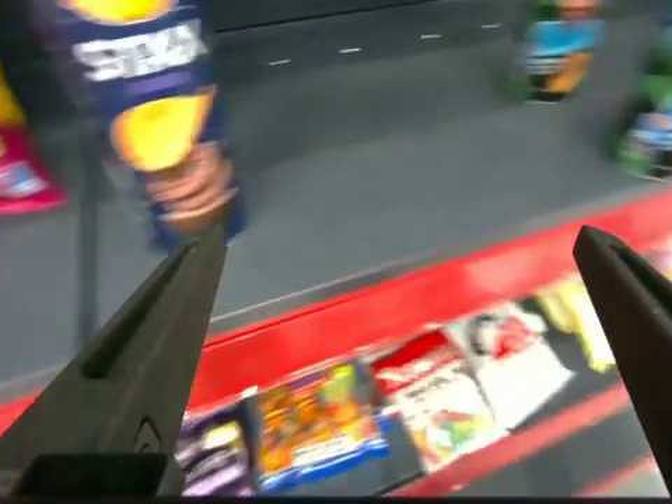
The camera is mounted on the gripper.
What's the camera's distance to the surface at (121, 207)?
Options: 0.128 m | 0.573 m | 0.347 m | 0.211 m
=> 0.347 m
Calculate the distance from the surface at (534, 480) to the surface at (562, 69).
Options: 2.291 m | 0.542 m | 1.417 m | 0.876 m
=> 0.876 m
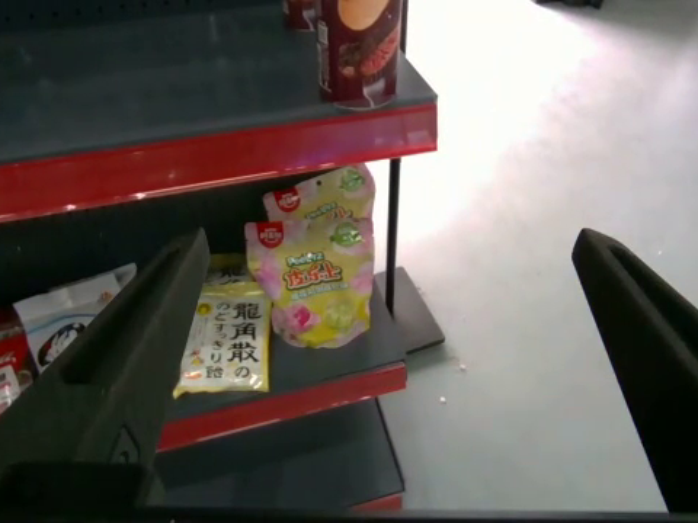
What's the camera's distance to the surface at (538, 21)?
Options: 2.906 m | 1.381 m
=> 2.906 m
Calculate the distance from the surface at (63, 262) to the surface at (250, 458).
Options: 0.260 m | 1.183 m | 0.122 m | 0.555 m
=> 0.555 m
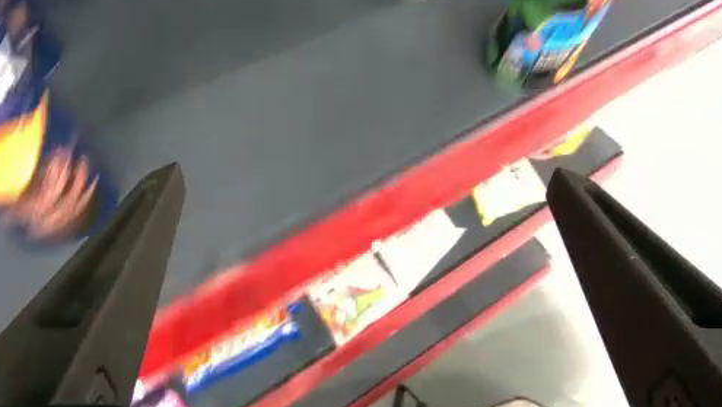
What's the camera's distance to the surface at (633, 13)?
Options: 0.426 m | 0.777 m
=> 0.426 m
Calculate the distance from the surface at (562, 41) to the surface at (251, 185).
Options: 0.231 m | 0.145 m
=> 0.231 m
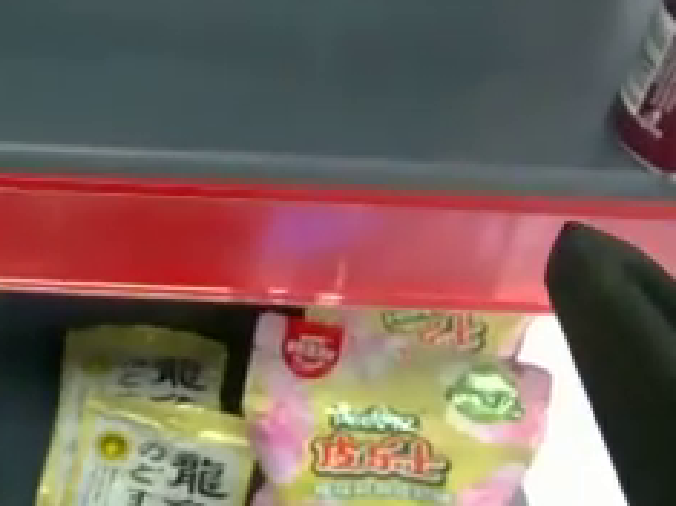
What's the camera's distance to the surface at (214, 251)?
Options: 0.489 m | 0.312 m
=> 0.312 m
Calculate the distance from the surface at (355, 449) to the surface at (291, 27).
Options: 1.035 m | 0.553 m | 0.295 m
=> 0.295 m
